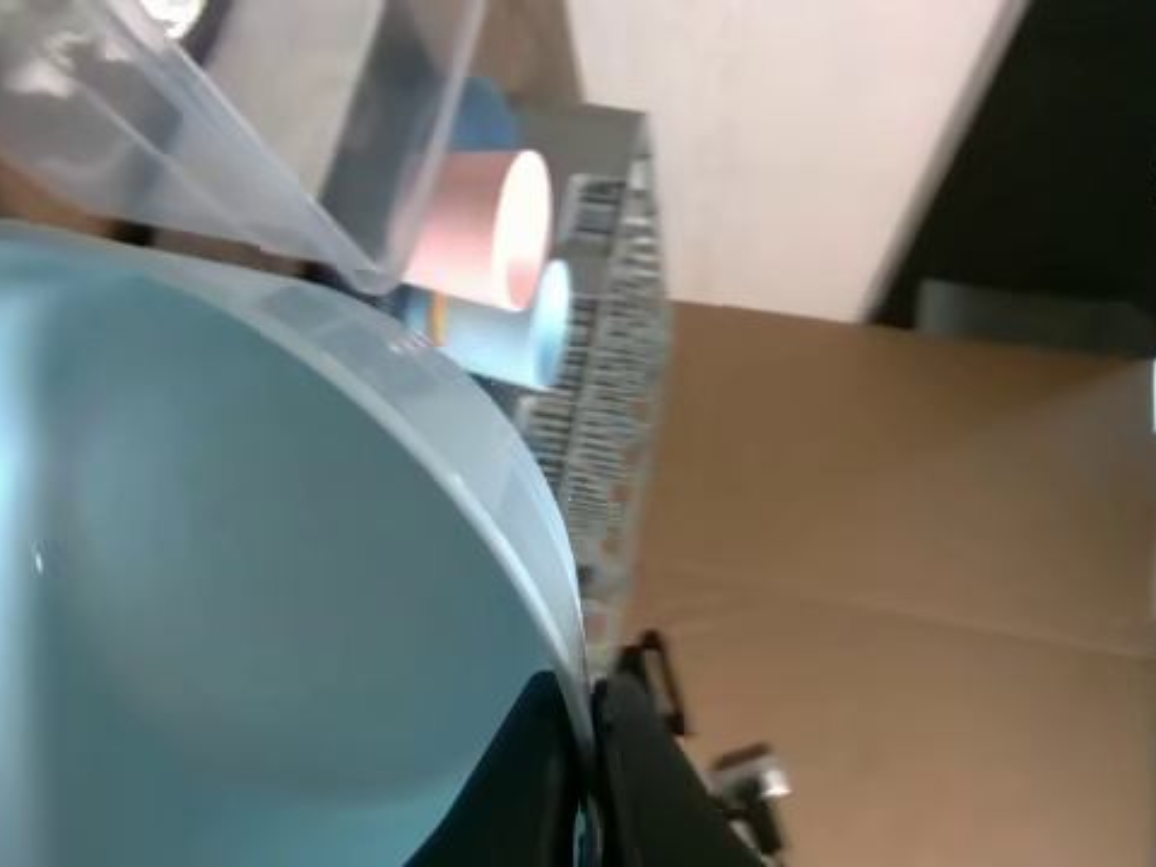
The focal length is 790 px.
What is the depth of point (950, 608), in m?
1.027
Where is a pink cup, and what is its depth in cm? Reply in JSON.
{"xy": [485, 237], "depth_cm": 34.3}
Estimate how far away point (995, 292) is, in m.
1.031
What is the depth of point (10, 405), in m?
0.121
